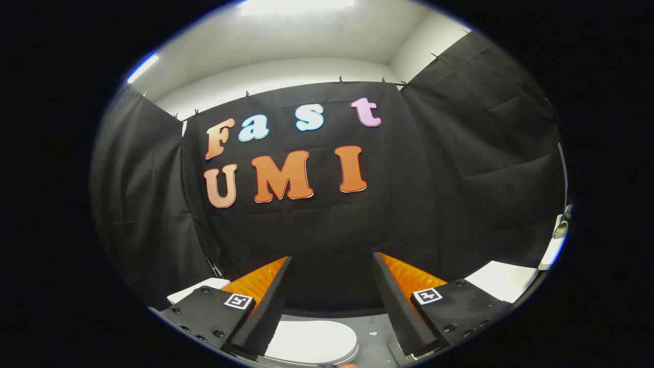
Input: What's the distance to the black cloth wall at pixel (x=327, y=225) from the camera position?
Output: 104.8 cm.
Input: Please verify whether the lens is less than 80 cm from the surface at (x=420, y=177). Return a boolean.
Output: False
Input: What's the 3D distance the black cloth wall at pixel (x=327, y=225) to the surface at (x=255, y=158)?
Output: 74.0 cm.
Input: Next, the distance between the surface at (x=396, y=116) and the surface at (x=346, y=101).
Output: 45.3 cm.
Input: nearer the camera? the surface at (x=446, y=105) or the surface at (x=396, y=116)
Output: The surface at (x=446, y=105).
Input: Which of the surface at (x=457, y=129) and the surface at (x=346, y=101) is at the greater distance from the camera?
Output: The surface at (x=346, y=101).
